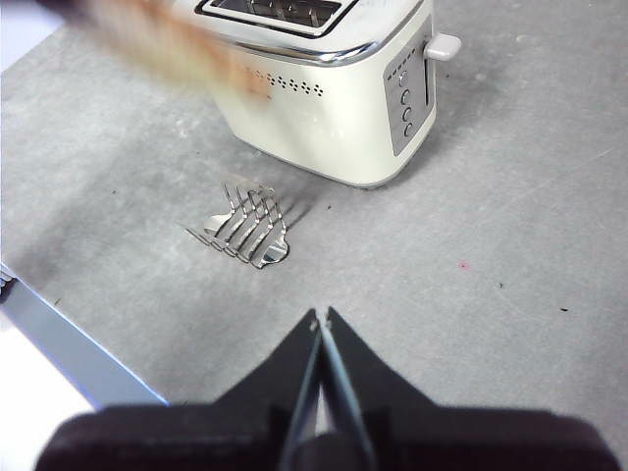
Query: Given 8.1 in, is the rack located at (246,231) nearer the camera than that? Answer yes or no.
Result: no
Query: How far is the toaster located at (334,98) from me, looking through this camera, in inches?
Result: 14.7 in
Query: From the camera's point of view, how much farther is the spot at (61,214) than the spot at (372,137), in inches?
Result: 7.3 in
